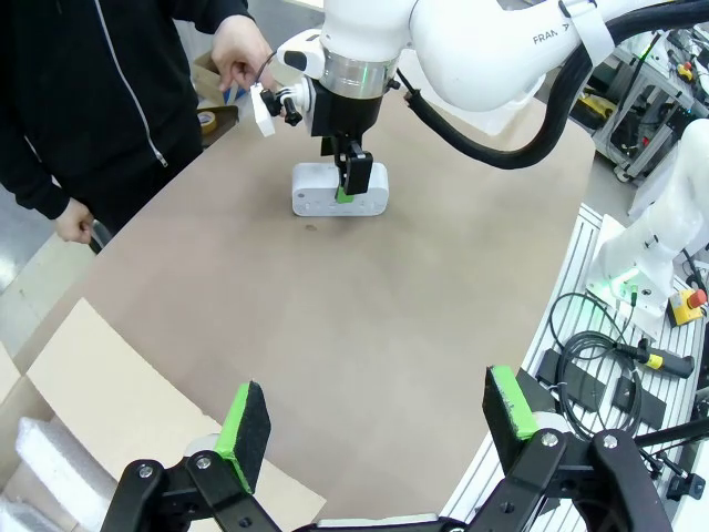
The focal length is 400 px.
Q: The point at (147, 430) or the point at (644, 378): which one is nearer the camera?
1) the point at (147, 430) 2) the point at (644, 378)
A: 1)
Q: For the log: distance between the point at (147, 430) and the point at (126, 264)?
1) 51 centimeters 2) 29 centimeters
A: 2)
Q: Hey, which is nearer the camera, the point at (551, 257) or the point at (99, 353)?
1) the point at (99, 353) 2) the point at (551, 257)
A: 1)
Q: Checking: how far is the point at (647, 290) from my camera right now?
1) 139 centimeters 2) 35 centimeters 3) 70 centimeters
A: 3)
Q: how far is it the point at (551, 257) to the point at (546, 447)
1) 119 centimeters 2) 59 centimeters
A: 2)
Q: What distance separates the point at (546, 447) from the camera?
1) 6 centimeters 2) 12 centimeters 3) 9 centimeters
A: 3)
